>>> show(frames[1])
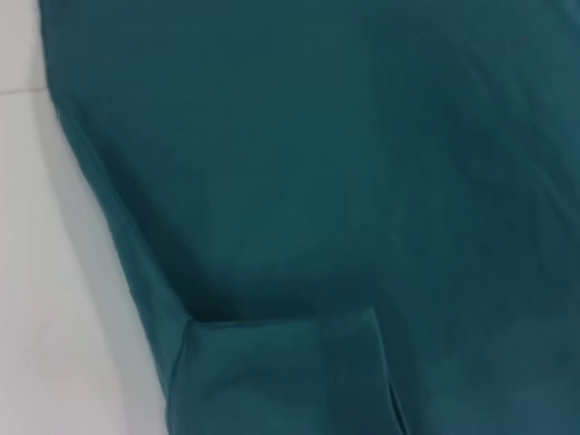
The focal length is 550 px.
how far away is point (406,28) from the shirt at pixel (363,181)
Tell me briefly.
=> About 0.116 meters.
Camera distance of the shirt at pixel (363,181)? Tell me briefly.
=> Somewhere near 0.313 meters.
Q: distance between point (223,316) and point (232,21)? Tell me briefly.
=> Roughly 0.180 meters.
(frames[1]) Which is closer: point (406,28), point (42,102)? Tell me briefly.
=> Point (42,102) is in front.
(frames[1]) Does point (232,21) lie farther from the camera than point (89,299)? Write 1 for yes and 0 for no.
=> 1
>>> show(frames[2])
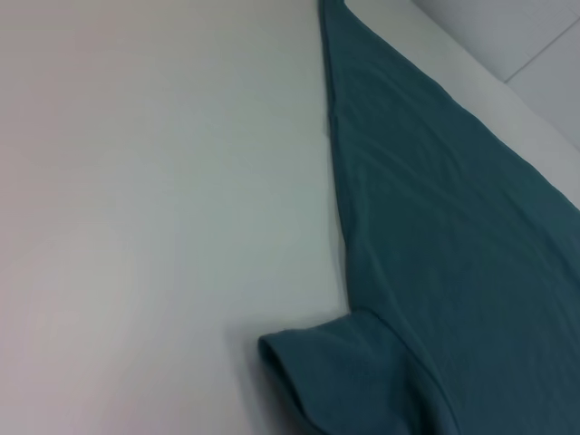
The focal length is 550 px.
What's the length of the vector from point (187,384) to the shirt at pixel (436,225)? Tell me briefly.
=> ~0.270 meters
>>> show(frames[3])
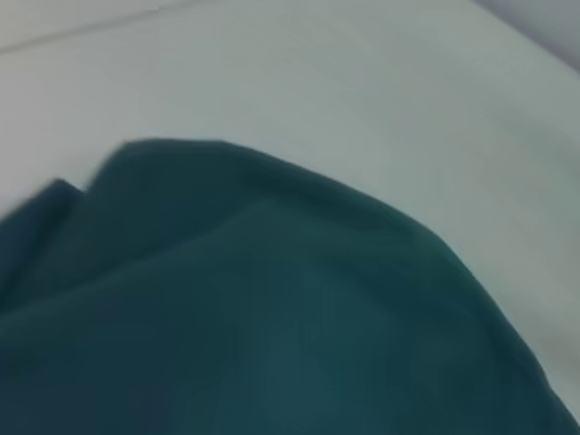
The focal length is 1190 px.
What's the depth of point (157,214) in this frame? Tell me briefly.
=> Its depth is about 0.479 meters.
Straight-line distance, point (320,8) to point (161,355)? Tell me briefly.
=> Best guess: 0.366 meters.
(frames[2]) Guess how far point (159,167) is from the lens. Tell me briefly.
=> Around 0.246 meters.
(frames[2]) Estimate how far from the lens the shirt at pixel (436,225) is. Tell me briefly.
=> It's roughly 0.409 meters from the lens.
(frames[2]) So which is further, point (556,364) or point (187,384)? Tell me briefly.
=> The farther one is point (556,364).
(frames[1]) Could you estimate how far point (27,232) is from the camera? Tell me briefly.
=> 0.271 meters from the camera.
